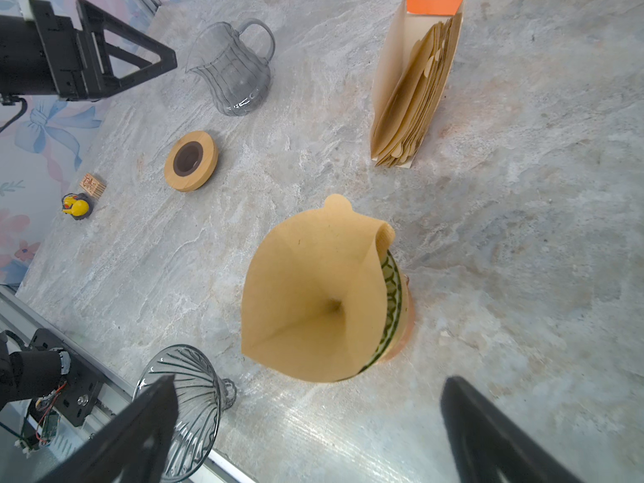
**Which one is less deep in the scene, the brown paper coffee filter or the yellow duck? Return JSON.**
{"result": "brown paper coffee filter"}

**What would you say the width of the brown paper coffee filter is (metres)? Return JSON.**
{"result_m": 0.09}

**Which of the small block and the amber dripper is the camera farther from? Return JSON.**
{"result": "small block"}

